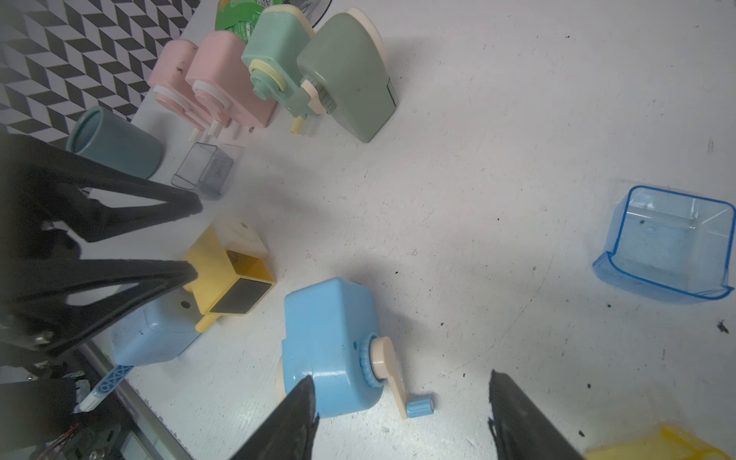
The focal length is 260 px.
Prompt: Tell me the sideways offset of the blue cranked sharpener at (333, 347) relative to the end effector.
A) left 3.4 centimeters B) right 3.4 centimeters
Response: A)

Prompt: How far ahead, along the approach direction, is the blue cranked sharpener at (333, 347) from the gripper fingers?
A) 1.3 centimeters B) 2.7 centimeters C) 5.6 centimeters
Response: C)

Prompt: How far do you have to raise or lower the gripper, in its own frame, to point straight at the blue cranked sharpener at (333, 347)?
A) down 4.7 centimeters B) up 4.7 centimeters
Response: A)

